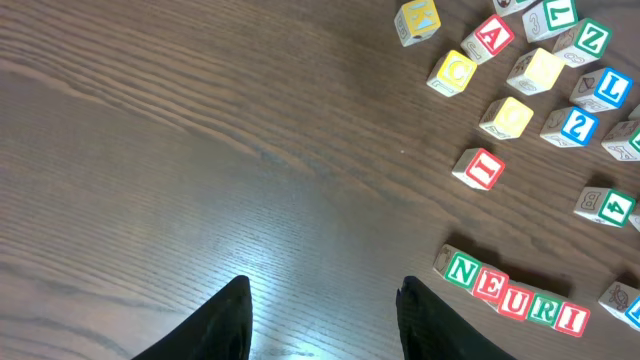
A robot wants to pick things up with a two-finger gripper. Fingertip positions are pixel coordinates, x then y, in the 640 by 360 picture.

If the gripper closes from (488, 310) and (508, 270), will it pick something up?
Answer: Yes

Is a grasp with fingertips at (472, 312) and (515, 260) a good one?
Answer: Yes

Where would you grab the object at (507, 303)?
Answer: [[489, 315], [513, 267]]

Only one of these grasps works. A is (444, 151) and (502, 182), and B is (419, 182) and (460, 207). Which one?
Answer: A

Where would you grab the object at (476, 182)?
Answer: [[468, 200], [475, 135]]

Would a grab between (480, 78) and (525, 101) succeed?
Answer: No

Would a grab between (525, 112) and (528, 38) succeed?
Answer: No

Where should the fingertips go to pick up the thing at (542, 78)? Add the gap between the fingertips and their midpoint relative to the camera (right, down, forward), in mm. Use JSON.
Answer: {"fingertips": [[501, 59], [552, 93]], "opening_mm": 64, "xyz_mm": [208, -105, 327]}

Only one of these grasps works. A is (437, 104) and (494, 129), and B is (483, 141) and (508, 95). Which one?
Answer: B

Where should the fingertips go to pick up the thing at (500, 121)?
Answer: [[469, 101], [529, 139]]

